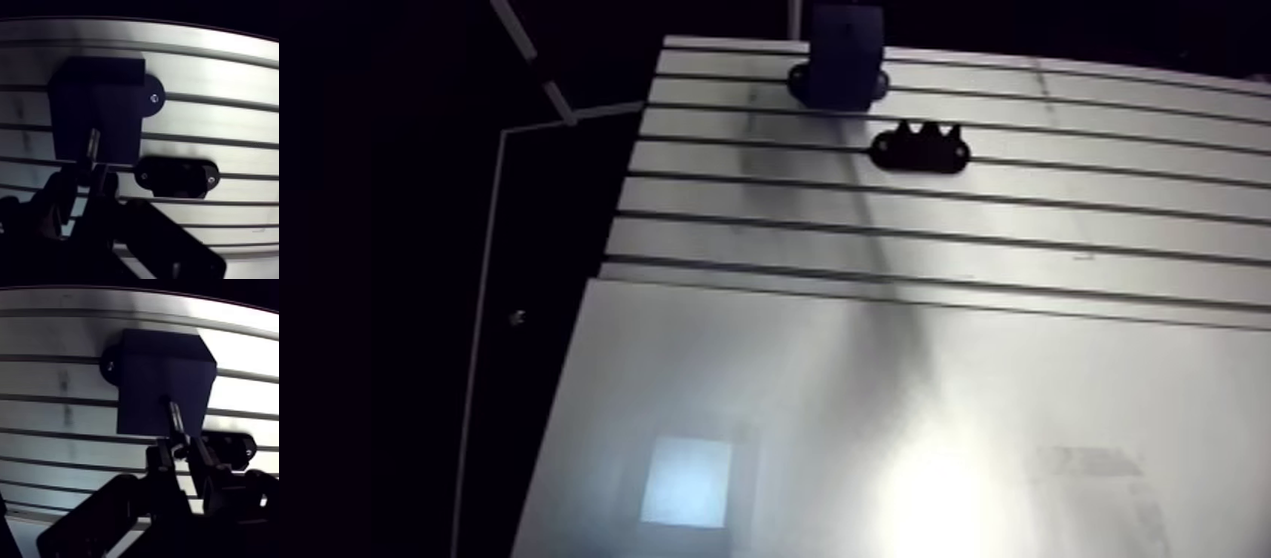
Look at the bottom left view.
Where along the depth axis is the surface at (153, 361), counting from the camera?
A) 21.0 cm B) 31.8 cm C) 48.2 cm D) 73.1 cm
A
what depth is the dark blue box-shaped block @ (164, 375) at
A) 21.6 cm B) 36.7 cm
A
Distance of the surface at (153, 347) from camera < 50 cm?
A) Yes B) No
A
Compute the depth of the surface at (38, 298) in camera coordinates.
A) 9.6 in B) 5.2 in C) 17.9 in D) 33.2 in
A
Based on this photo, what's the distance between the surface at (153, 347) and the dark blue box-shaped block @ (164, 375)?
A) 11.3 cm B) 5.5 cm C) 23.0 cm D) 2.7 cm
D
